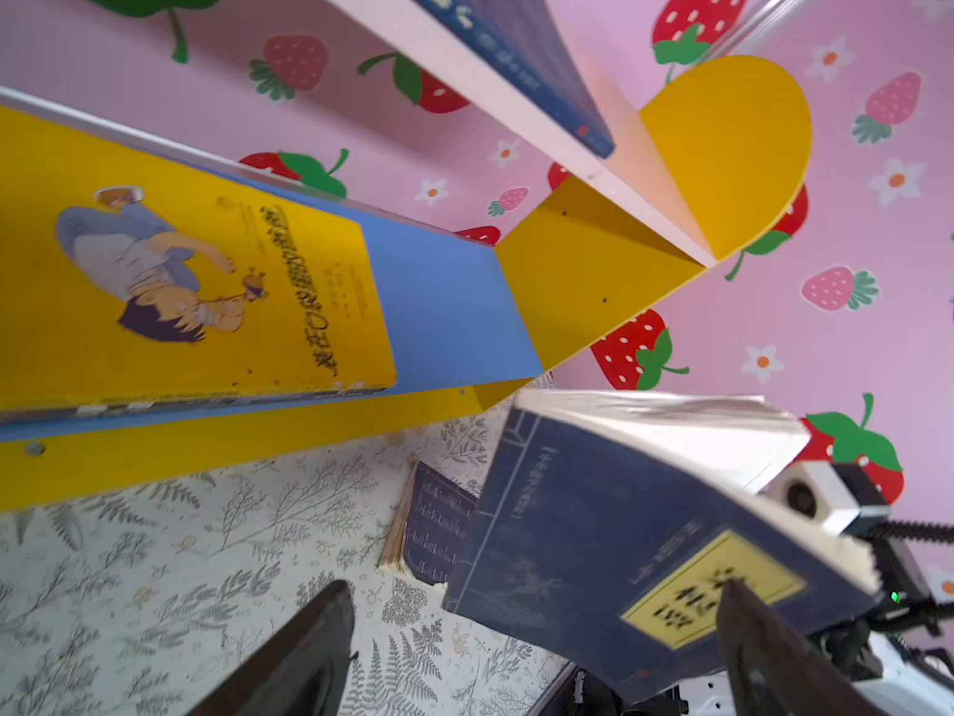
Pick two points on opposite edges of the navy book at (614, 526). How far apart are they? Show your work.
Physical size ≈ 13.2 cm
Edge pixels: (490, 470), (833, 624)
Size in pixels = √((833 − 490)² + (624 − 470)²) = 376 px
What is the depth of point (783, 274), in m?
0.682
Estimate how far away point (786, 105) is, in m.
0.411
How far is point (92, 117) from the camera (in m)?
0.438
